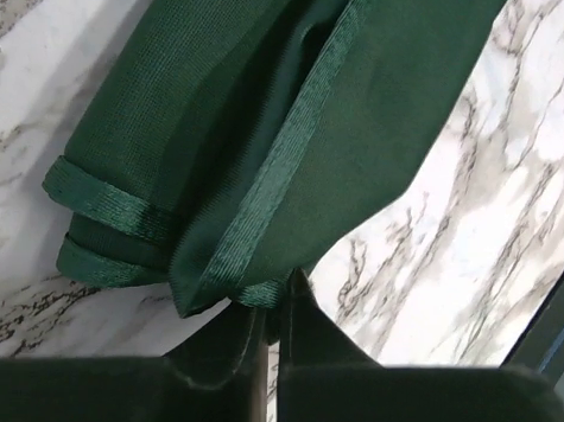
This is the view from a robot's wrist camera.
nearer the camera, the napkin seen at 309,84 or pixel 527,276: the napkin seen at 309,84
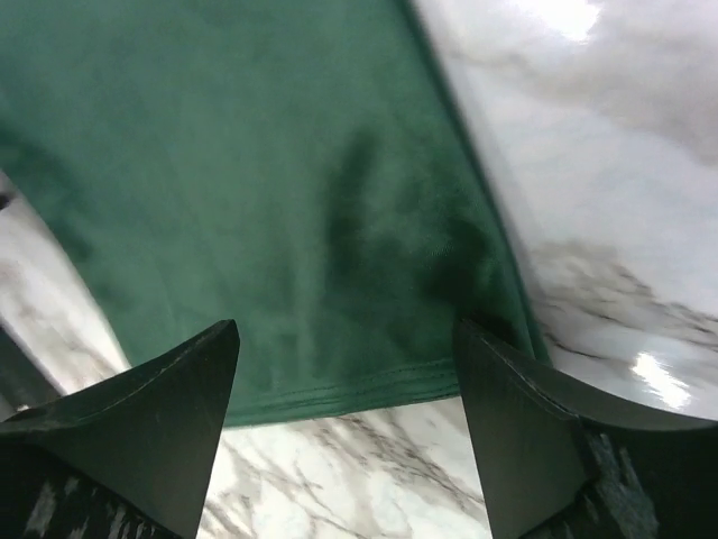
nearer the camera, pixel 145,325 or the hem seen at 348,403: the hem seen at 348,403
